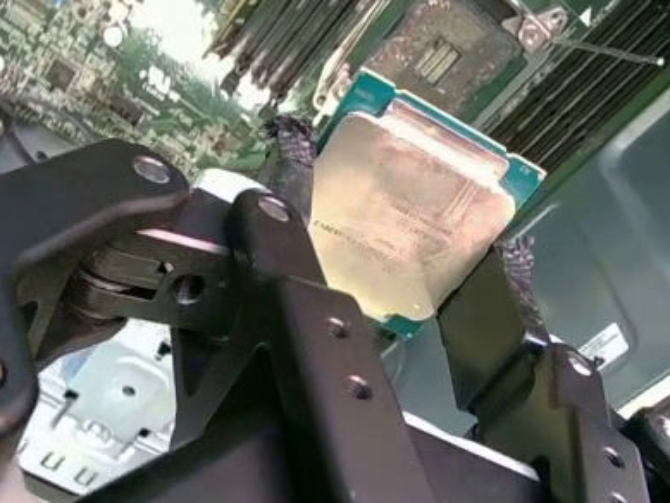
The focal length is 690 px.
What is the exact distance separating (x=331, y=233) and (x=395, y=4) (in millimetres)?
183

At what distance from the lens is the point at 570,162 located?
0.34 m

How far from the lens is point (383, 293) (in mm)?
155

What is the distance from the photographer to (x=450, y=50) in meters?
0.31

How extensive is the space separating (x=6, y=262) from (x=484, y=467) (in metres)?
0.06

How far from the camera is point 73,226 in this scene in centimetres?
8.5

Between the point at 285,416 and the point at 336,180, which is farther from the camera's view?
the point at 336,180

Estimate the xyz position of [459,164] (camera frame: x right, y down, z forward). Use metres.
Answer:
(0.025, -0.018, 0.139)

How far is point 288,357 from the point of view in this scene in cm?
8.0

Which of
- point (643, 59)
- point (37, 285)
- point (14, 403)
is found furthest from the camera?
point (643, 59)

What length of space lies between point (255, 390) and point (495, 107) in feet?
0.85

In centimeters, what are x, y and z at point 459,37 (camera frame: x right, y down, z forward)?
(5.4, -9.4, 30.2)

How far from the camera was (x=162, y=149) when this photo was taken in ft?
1.11

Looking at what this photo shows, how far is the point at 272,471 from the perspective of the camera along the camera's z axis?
2.77 inches

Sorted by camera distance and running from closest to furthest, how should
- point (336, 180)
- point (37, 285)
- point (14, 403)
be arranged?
point (14, 403) < point (37, 285) < point (336, 180)

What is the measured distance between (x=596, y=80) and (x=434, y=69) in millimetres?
74

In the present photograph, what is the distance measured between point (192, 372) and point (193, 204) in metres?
0.03

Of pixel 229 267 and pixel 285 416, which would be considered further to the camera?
pixel 229 267

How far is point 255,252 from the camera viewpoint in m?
0.10

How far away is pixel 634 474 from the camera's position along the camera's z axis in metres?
0.09

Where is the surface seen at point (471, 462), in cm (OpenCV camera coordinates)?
(1.8, 2.7, 8.7)
